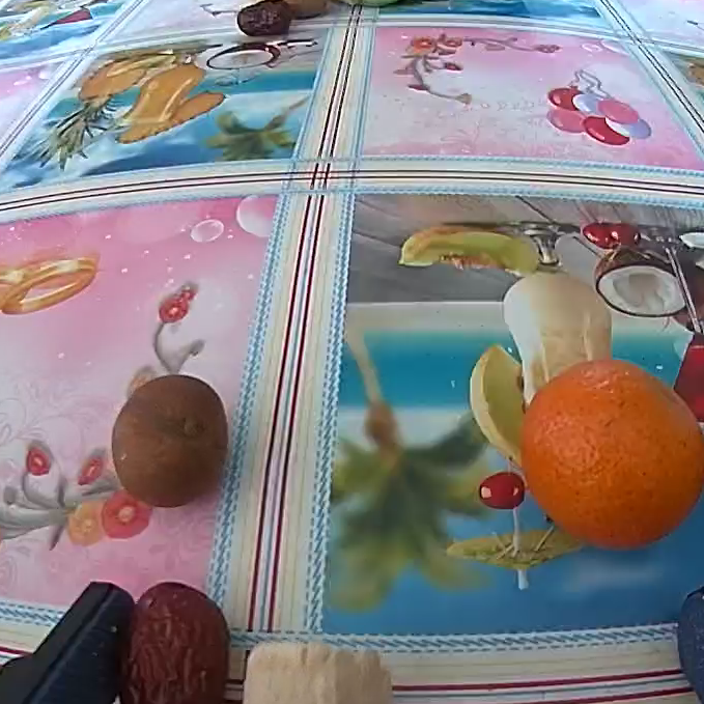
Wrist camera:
Of the two objects, the pale chunk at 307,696 and the orange at 612,447, the one with the shorter real length is the pale chunk.
The vertical direction in the picture that takes the fruit-picture cloth at 364,223 to the pale chunk is down.
toward the fruit-picture cloth at 364,223, the camera-relative depth direction for the pale chunk: farther
